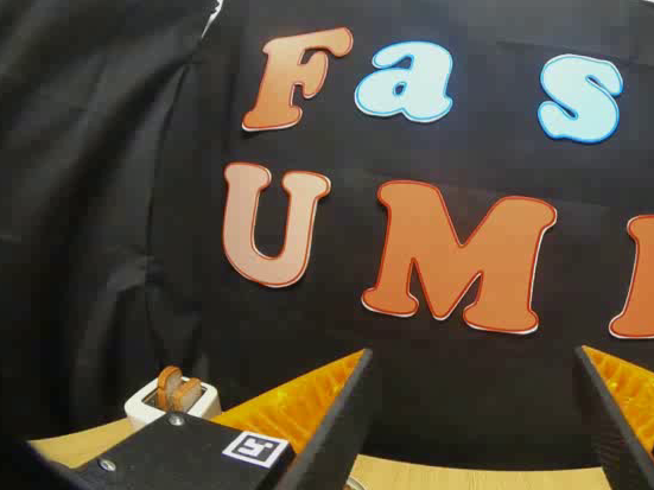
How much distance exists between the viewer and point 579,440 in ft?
2.01

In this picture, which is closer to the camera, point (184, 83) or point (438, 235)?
point (438, 235)

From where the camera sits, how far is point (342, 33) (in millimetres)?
855

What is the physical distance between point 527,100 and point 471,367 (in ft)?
2.09

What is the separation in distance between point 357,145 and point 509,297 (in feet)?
1.54

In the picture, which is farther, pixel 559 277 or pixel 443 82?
pixel 443 82

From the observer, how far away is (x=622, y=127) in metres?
0.57

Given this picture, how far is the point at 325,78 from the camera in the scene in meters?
0.85

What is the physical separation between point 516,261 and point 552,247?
74 mm

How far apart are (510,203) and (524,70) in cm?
34.6

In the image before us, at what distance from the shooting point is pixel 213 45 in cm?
102.6

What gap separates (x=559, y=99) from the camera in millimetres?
627

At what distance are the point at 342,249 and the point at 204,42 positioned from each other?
34.57 inches

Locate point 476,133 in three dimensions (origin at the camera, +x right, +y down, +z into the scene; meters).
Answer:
(0.286, -0.252, 0.693)

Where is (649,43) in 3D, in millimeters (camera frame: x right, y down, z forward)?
(713, -547, 552)

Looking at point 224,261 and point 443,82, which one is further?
point 224,261

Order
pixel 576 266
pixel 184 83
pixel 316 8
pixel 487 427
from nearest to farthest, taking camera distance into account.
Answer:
pixel 576 266, pixel 487 427, pixel 316 8, pixel 184 83

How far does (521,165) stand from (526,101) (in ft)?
0.54

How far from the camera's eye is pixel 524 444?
2.171ft

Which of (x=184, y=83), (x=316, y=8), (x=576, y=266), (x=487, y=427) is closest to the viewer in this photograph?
(x=576, y=266)

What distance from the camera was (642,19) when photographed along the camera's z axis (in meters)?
0.56

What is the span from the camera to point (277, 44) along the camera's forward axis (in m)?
0.92

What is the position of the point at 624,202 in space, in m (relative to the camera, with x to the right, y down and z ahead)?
(0.549, -0.080, 0.567)
